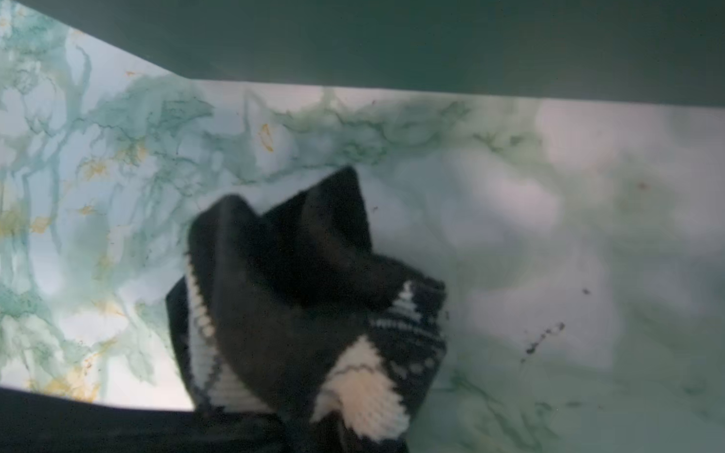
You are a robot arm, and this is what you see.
Which of the point at (450, 412) and the point at (213, 194) is at the greater distance from the camera?
A: the point at (450, 412) B: the point at (213, 194)
B
Compute the norm of the vector from the point at (566, 348) to the point at (66, 132).
A: 28.0 centimeters B: 13.9 centimeters C: 3.5 centimeters D: 6.9 centimeters
A
The point at (707, 376) is how far from the camera?
A: 13.4 centimeters B: 7.4 centimeters
B
how far away is the point at (566, 348) from the camera in this shot
A: 8.5 centimeters B: 13.4 centimeters C: 21.2 centimeters
A
What's the camera's distance to the point at (44, 256)?
A: 20.7 centimeters B: 37.7 centimeters
A
Along the optical axis, what's the offset from the point at (585, 169) to the point at (66, 132)?
A: 11.7 centimeters B: 20.0 centimeters C: 3.9 centimeters D: 6.8 centimeters
A
